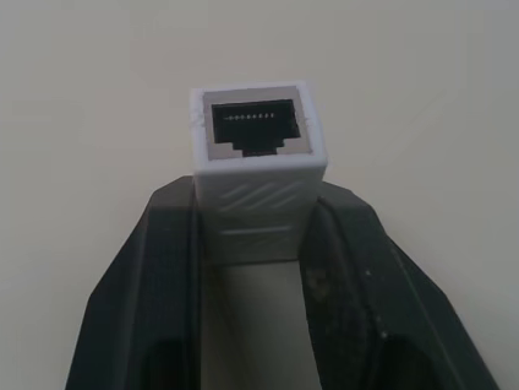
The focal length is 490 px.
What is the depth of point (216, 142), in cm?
7.7
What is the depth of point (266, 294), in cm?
9.1
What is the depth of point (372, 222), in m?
0.07
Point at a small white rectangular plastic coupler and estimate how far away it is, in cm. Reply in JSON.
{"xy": [255, 199], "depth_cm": 7.9}
